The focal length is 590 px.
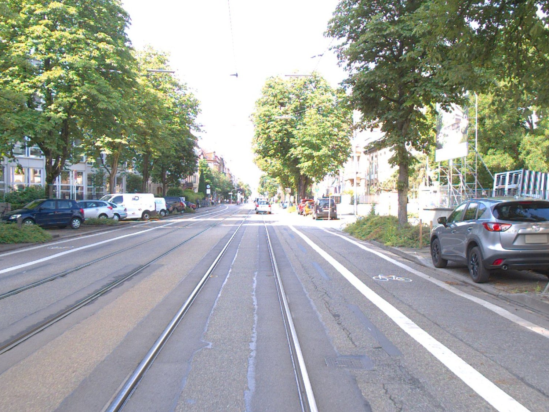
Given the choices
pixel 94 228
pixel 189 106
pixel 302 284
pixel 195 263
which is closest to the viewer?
pixel 302 284

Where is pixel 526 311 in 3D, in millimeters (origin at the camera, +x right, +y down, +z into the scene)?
(3950, 1582, 9305)

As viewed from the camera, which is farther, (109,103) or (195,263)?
(109,103)

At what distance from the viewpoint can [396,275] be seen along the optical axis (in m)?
13.5

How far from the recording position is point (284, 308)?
8.89 metres

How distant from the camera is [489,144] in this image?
44354mm

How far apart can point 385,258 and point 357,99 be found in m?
7.92

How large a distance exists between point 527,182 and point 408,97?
24.0 feet

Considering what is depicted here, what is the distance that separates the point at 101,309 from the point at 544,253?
795 cm

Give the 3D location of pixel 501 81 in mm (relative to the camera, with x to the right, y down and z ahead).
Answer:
(5305, -2783, 13889)

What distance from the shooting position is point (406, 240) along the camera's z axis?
21092mm

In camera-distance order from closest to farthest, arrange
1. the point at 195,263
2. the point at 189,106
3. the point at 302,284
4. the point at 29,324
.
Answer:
the point at 29,324 < the point at 302,284 < the point at 195,263 < the point at 189,106

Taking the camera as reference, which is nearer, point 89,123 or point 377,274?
point 377,274

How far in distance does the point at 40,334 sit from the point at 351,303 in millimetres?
4473

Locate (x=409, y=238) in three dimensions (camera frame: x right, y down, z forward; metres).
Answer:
(4.83, 1.11, 21.21)

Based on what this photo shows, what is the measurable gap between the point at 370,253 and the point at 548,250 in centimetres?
829

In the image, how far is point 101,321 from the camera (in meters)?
7.66

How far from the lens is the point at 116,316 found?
8099 mm

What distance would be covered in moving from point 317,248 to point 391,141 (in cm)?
518

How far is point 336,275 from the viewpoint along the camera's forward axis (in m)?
13.0

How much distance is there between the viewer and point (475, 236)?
1251cm

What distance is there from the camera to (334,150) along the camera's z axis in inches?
2639

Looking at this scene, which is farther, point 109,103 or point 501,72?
point 109,103
